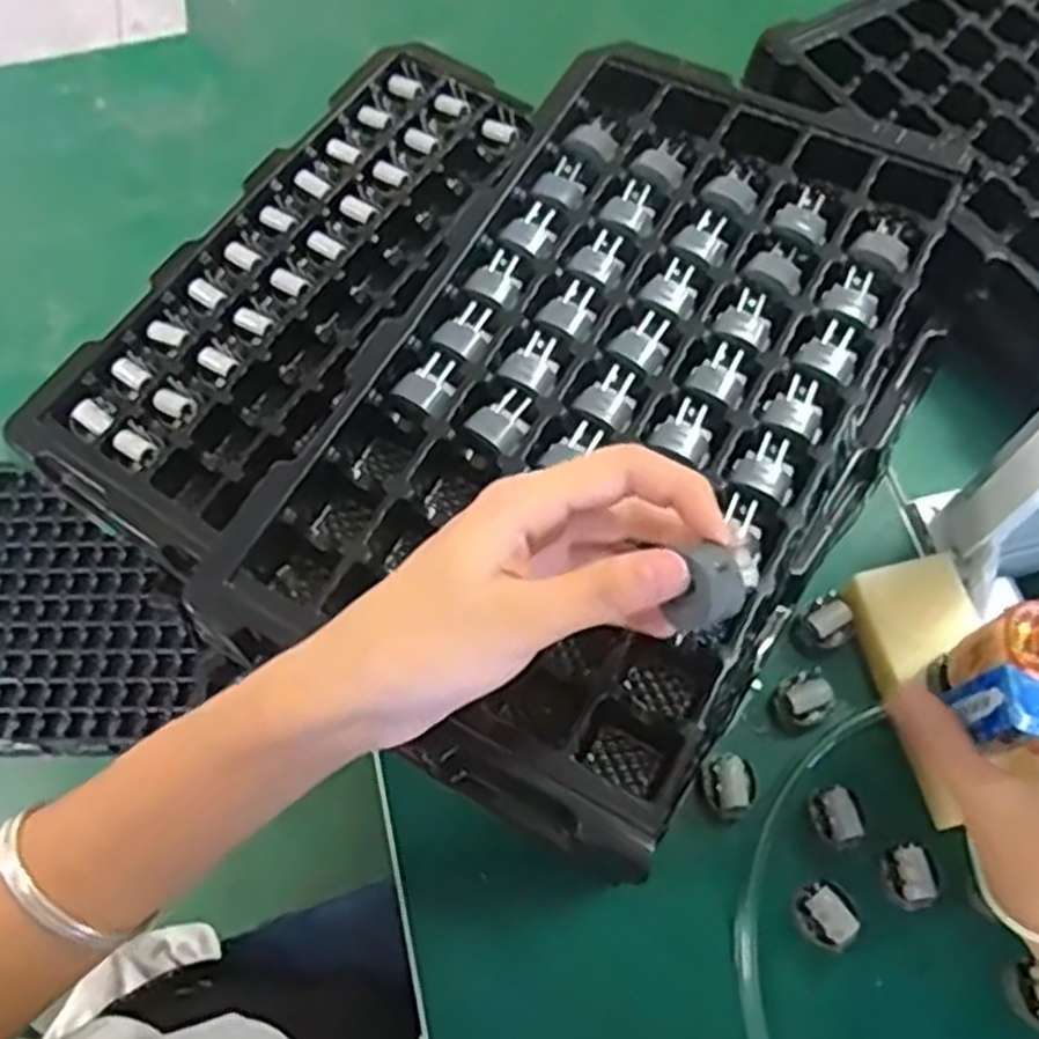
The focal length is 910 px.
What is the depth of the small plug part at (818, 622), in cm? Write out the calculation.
Endpoints: (798, 651), (846, 602)
Actual size ≈ 3.4 cm
Size in the image = √((846 - 798)² + (651 - 602)²) = 69 px
Distance = focal length × actual size / size in the image = 910 × 3.4 / 69 = 44.8 cm
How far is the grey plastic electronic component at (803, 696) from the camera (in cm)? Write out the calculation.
Endpoints: (775, 719), (832, 687)
Actual size ≈ 3.1 cm
Size in the image = √((832 - 775)² + (719 - 687)²) = 65 px
Distance = focal length × actual size / size in the image = 910 × 3.1 / 65 = 43.4 cm
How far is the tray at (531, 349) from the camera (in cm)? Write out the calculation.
Endpoints: (852, 115), (456, 792)
Actual size ≈ 34.2 cm
Size in the image = √((852 - 456)² + (792 - 115)²) = 784 px
Distance = focal length × actual size / size in the image = 910 × 34.2 / 784 = 39.7 cm
